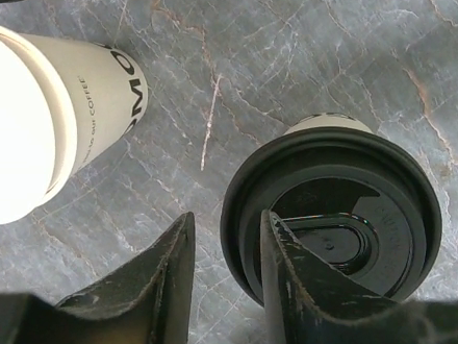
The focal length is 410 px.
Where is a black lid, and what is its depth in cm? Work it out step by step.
Pixel: (348, 191)
Opposite edges: (222, 217), (440, 210)
Size in the image = sqrt((440 - 222)^2 + (217 - 210)^2) = 218 px
Physical size: about 8.3 cm
Distance from the camera = focal length * physical size / size in the image = 410 * 8.3 / 218 = 15.6 cm
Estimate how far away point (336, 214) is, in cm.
14.8
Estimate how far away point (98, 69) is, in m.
0.22
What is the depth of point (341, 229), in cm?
14.9
